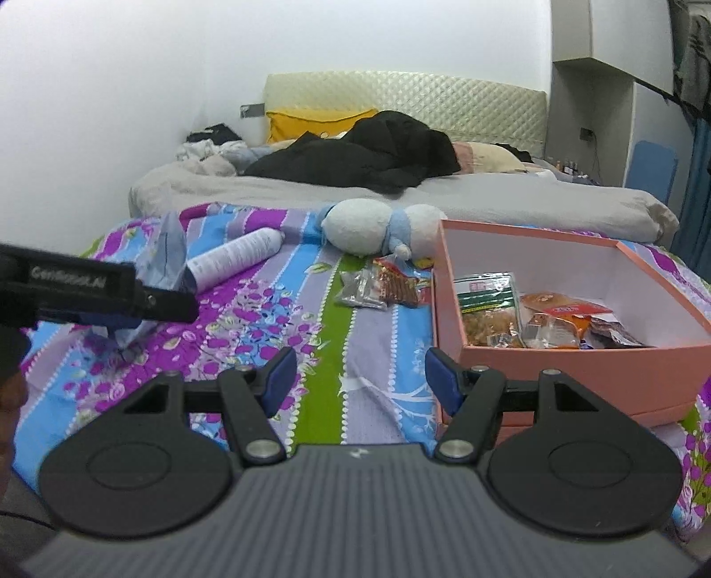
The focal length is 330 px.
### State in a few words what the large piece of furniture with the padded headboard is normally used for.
Sleeping on

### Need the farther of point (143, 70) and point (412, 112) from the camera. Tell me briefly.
Point (412, 112) is deeper.

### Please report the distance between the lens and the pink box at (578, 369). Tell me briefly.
Looks like 21.2 centimeters.

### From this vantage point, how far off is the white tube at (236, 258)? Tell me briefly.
It's 54.5 centimeters away.

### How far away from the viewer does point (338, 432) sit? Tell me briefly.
Depth: 28.4 centimeters.

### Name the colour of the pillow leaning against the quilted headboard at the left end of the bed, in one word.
Yellow

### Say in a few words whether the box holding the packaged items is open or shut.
Open at the top

